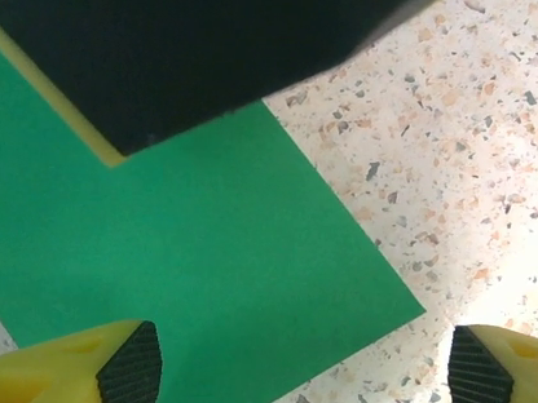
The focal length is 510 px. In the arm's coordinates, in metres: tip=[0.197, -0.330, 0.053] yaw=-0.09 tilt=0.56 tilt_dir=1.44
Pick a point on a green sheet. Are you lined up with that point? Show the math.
Green sheet: at (215, 239)
Going straight down, the gripper lands at: (300, 301)
Error right in the picture ≈ -0.024 m
Error up in the picture ≈ 0.017 m
Picture right, in the arm's axes = (cos(yaw), sin(yaw)) = (cos(-0.09), sin(-0.09)) = (0.996, -0.090)
Picture up, in the arm's axes = (-sin(yaw), cos(yaw)) = (0.090, 0.996)
Move = error right · picture right + error up · picture up = -0.024 · (0.996, -0.090) + 0.017 · (0.090, 0.996) = (-0.022, 0.019) m
Target = tip + move = (0.197, -0.330) + (-0.022, 0.019) = (0.175, -0.311) m
Distance to move = √((-0.022)² + 0.019²) = 0.029 m
Lined up (within 0.02 m)? 0.029 ≥ 0.02, so no
